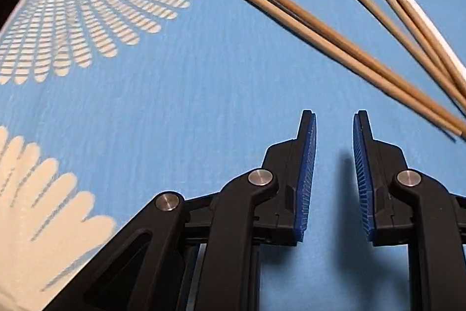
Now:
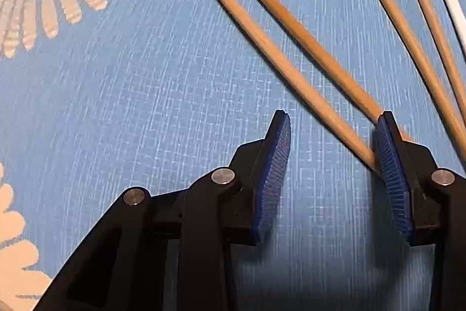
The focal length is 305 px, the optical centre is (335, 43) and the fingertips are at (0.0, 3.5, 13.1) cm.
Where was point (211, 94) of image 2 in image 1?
[268, 99]
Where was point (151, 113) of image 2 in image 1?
[220, 116]
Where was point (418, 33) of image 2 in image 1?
[407, 34]
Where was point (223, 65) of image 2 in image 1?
[277, 72]
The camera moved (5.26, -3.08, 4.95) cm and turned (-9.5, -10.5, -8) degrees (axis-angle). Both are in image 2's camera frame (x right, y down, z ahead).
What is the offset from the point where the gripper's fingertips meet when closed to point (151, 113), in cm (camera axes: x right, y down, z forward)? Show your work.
Same point in image 1: (220, 116)
Lens distortion: too large to triangulate
Estimated depth ~ 11.2 cm
Right of the camera ~ -8.0 cm
Down from the camera ~ 3.0 cm
Offset = (right, down, depth) - fingertips = (-8.0, 3.0, 11.2) - (0.0, 3.5, 13.1) = (-8.0, -0.5, -1.9) cm
If I closed now, would that point be between the fingertips? no
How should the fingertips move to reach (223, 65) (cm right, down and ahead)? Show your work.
Same point in image 1: (277, 72)
Lens distortion: small
Without the rotation = (277, 72) rotated by (9.5, 10.5, 8) degrees = (334, 17)
Parallax in x = 334 - 223 = 111 px
Pixels from centre = 334 - 335 = -1 px
Depth = (focal length * move right - pixels from centre * move ahead) / parallax = (305 * 5.26 - (-1) * 4.95) / 111 = (1604.3 - (-4.95)) / 111 = 1609.25 / 111 = 14.5 cm
Right of the camera ~ -5.6 cm
Down from the camera ~ 1.1 cm
Offset = (right, down, depth) - fingertips = (-5.6, 1.1, 14.5) - (0.0, 3.5, 13.1) = (-5.6, -2.4, 1.4) cm
If I closed now, would that point be between the fingertips? no
